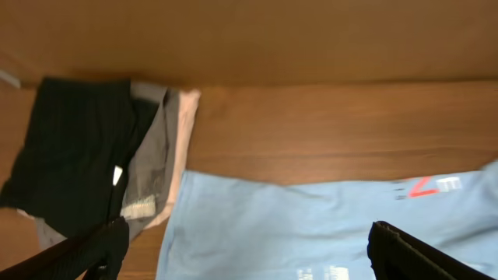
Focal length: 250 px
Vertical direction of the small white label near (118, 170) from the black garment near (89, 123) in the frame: down
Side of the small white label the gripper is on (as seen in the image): right
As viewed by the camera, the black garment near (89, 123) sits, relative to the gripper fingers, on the left.
